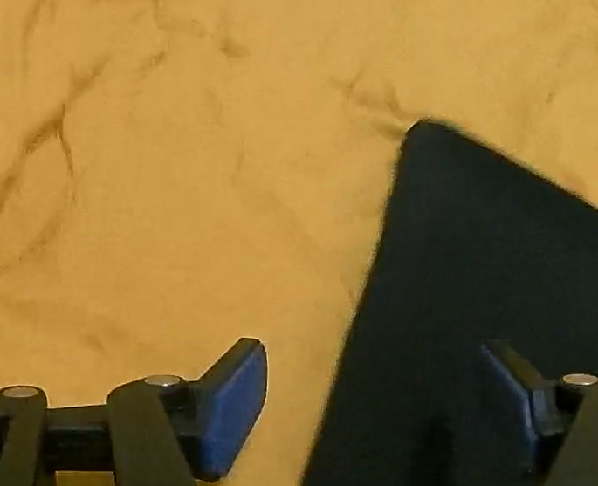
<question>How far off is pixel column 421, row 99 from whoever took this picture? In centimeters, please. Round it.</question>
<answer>32 centimeters.</answer>
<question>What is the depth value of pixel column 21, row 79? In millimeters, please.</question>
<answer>215 millimeters.</answer>
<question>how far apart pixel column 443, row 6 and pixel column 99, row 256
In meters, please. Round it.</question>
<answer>0.30 meters.</answer>
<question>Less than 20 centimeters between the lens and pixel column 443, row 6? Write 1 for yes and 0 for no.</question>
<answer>0</answer>
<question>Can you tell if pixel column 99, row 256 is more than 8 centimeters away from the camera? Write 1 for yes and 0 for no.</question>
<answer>1</answer>
